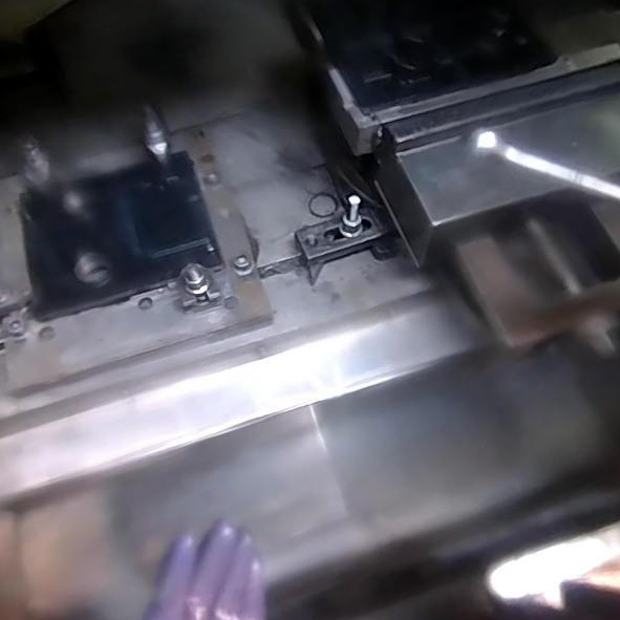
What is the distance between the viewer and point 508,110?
68.4cm

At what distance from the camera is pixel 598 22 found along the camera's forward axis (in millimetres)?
1200

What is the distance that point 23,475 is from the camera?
0.803 m

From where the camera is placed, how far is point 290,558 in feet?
3.433

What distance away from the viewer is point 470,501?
3.461ft

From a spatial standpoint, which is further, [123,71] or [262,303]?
[123,71]

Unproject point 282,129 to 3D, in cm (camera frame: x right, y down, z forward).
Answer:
(-4.5, -29.7, 95.8)

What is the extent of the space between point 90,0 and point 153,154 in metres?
0.934

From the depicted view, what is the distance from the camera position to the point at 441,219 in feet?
2.149

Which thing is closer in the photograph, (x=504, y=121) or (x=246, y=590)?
(x=246, y=590)

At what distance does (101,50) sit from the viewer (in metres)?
1.561

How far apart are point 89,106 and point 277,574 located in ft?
4.244

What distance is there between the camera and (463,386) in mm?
1042

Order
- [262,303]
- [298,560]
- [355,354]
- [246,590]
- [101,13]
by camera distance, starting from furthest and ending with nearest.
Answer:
[101,13] > [298,560] > [355,354] > [262,303] > [246,590]

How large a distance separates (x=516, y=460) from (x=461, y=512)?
0.137 metres

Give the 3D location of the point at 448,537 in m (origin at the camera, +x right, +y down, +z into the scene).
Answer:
(0.241, 0.397, 1.039)

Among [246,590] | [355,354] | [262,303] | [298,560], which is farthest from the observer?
[298,560]

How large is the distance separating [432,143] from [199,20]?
48.27 inches

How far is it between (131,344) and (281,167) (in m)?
0.361

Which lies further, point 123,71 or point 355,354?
point 123,71

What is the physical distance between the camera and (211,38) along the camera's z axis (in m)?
1.664

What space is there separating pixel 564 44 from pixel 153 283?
996 mm

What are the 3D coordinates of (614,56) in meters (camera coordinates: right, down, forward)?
(0.372, -0.311, 0.725)
